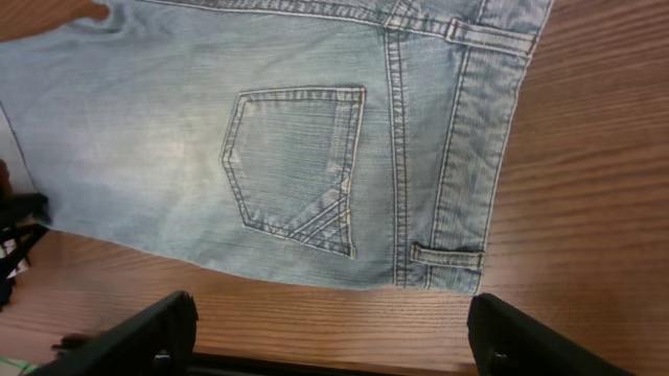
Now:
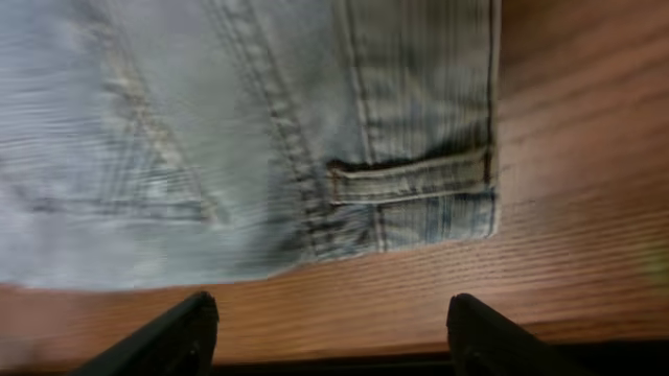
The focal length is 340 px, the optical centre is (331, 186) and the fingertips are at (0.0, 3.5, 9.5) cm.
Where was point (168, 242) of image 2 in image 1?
[316, 260]
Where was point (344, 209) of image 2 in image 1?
[414, 264]
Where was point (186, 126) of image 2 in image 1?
[359, 211]
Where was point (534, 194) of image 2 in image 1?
[500, 282]
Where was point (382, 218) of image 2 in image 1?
[431, 271]
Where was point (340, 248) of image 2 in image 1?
[408, 281]
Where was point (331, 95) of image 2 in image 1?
[424, 215]
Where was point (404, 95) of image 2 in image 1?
[453, 224]
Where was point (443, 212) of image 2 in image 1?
[458, 275]
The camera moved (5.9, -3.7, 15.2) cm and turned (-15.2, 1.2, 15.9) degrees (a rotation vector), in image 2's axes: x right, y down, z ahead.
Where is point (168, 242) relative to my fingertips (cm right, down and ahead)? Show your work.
Match in image 1: (316, 260)
Lens distortion: small
Without the rotation = (316, 260) rotated by (15.2, -1.2, -15.9) degrees = (317, 172)
Shift in x = 317 - 168 = 149 px
Pixels from centre = 317 - 331 = -14 px
Depth = (focal length * move right - pixels from centre * move ahead) / shift = (340 * 5.9 - (-14) * 15.2) / 149 = (2006 - (-212.8)) / 149 = 2218.8 / 149 = 14.9 cm
Right of the camera = (x - centre x) * depth / focal length = (168 - 331) * 14.9 / 340 = -7.1 cm
Down from the camera = (y - centre y) * depth / focal length = (242 - 186) * 14.9 / 340 = 2.5 cm
Offset = (right, down, depth) - fingertips = (-7.1, 2.5, 14.9) - (0.0, 3.5, 9.5) = (-7.1, -1.0, 5.4) cm
Between the fingers? no
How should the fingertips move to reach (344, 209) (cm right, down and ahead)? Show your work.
Match in image 1: (414, 264)
Lens distortion: small
Without the rotation = (414, 264) rotated by (15.2, -1.2, -15.9) degrees = (411, 149)
Shift in x = 411 - 344 = 67 px
Pixels from centre = 411 - 331 = 80 px
Depth = (focal length * move right - pixels from centre * move ahead) / shift = (340 * 5.9 - 80 * 15.2) / 67 = (2006 - 1216) / 67 = 790 / 67 = 11.8 cm
Right of the camera = (x - centre x) * depth / focal length = (344 - 331) * 11.8 / 340 = 0.5 cm
Down from the camera = (y - centre y) * depth / focal length = (209 - 186) * 11.8 / 340 = 0.8 cm
Offset = (right, down, depth) - fingertips = (0.5, 0.8, 11.8) - (0.0, 3.5, 9.5) = (0.5, -2.7, 2.3) cm
Between the fingers? no
